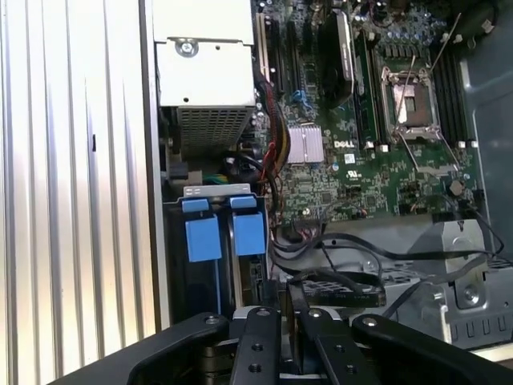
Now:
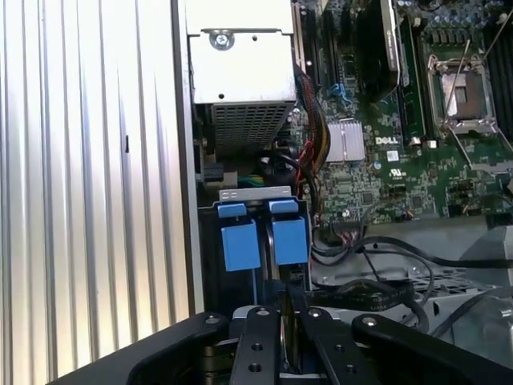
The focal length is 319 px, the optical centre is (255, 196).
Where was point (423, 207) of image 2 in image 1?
[377, 206]
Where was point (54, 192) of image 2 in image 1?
[16, 190]
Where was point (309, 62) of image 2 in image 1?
[273, 70]
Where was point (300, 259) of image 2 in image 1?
[258, 250]
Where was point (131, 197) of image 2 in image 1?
[97, 195]
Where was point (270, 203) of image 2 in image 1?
[231, 199]
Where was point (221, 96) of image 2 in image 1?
[186, 100]
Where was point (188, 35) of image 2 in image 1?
[155, 42]
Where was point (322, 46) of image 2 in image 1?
[285, 54]
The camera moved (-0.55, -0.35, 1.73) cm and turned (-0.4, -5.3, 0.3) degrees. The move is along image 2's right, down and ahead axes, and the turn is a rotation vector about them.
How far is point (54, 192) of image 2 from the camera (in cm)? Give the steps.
Same point in image 1: (16, 190)
Lens distortion: small
Without the rotation = (16, 190) rotated by (0.4, 5.3, -0.3) degrees = (59, 189)
Parallax in x = 59 − 54 = 5 px, too small to triangulate
Estimated depth ≈ 32.2 cm
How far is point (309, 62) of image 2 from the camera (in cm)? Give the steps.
Same point in image 1: (273, 70)
Lens distortion: small
Without the rotation = (273, 70) rotated by (0.4, 5.3, -0.3) degrees = (302, 66)
Parallax in x = 302 − 309 = -7 px, too small to triangulate
Estimated depth ≈ 34.6 cm
